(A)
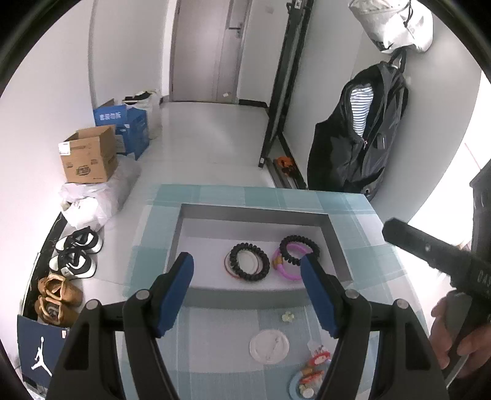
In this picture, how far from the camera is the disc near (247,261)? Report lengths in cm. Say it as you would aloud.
twenty-three centimetres
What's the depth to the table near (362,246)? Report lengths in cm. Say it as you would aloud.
twenty-seven centimetres
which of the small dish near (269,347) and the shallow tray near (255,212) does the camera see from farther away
the shallow tray
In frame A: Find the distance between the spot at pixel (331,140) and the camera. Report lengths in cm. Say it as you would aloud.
forty-three centimetres
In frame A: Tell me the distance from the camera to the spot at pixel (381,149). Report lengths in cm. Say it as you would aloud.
thirty-six centimetres
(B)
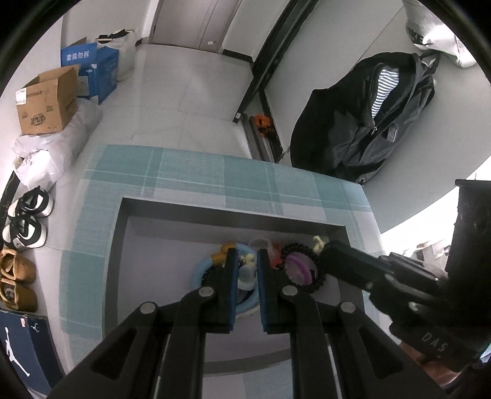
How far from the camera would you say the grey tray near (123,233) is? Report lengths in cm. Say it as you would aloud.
ten centimetres
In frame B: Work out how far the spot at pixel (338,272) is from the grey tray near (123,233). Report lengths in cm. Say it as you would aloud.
fourteen centimetres
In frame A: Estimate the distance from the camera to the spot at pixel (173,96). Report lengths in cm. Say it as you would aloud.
one hundred ninety-five centimetres
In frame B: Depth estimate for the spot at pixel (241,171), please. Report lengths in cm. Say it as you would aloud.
twenty-three centimetres
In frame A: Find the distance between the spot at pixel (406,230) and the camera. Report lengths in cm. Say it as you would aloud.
nine centimetres
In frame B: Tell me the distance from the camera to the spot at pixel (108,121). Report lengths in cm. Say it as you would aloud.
sixty-six centimetres
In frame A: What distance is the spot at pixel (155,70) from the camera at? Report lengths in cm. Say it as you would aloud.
one hundred forty-four centimetres
